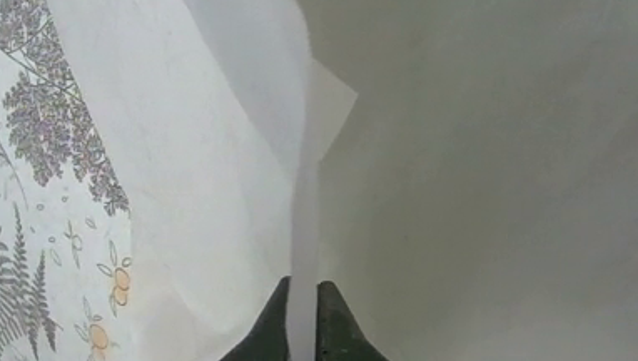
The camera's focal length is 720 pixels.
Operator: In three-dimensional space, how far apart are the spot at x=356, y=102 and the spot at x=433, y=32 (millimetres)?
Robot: 27 mm
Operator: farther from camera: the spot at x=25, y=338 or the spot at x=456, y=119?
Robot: the spot at x=25, y=338
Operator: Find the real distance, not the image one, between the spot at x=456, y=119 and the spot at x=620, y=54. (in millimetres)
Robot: 39 mm
